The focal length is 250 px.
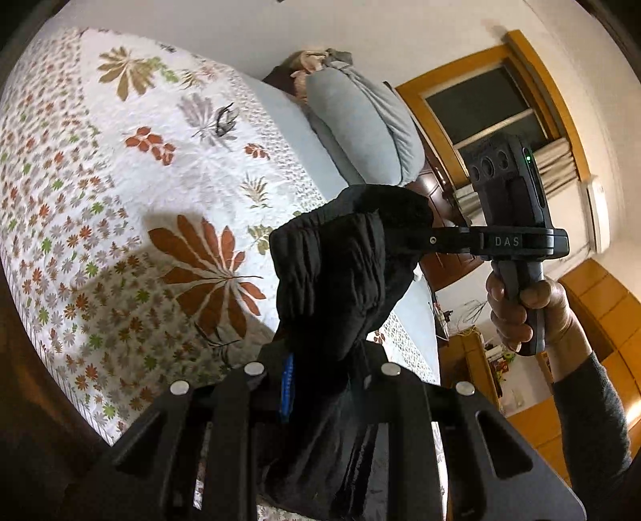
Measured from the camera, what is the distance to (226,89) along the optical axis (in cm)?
50.3

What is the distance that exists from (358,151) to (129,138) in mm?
1025

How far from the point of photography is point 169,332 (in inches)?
7.87

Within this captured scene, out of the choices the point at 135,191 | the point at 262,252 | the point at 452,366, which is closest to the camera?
the point at 135,191

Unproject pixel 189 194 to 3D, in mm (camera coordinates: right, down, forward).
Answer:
(-181, -94, 292)

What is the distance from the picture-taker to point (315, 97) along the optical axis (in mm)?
1009

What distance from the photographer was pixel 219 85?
1.563 feet

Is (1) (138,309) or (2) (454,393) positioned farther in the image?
(1) (138,309)

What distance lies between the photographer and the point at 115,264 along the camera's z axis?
0.563 ft

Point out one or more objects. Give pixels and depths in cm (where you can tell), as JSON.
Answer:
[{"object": "floral quilt", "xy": [120, 180], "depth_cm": 19.4}, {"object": "black pants", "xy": [341, 265]}]

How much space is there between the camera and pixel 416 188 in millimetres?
1877

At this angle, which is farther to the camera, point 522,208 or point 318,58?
point 318,58

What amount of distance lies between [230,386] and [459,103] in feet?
8.401

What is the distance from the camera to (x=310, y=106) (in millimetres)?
1071

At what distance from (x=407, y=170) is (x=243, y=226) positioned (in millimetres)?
1029

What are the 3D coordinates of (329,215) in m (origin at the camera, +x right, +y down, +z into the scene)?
(0.004, -0.030, 0.149)

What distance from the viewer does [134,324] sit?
172mm

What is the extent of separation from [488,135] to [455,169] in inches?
21.08
